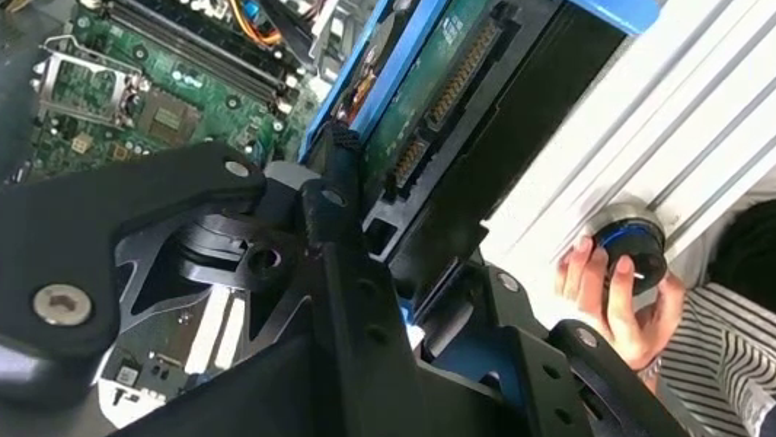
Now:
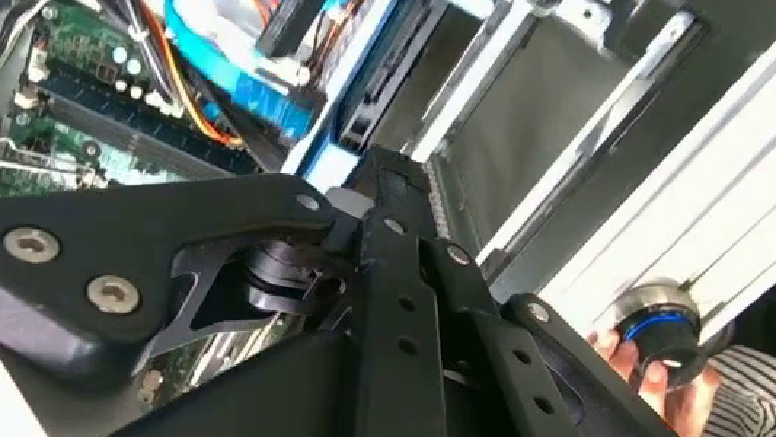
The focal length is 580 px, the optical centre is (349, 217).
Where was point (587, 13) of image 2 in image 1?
out of view
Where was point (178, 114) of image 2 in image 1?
[220, 15]
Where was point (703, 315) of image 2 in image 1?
[668, 235]
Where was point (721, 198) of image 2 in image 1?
[682, 122]
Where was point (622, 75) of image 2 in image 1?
out of view
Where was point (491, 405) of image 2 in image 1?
on the gripper
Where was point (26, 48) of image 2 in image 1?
out of view
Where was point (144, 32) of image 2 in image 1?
out of view
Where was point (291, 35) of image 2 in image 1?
out of view
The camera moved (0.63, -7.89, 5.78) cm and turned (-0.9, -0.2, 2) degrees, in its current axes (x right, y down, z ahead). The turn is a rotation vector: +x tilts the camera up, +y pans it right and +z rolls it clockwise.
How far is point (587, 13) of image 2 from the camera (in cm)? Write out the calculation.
In image 1: out of view, so can't triangulate
Depth by eye: about 17.7 cm
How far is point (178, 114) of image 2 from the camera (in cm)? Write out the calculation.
In image 1: (220, 15)
Lens distortion: small
Corrected for the turn = (220, 15) rotated by (0.9, 0.2, -2) degrees = (214, 10)
Shift in y = 10 - 114 = -104 px
Pixels from centre = 10 - 217 = -207 px
Depth = (focal length * move down - pixels from centre * move ahead) / shift = (580 * (-7.89) - (-207) * 5.78) / (-104) = (-4576.2 - (-1196.46)) / (-104) = -3379.74 / (-104) = 32.5 cm
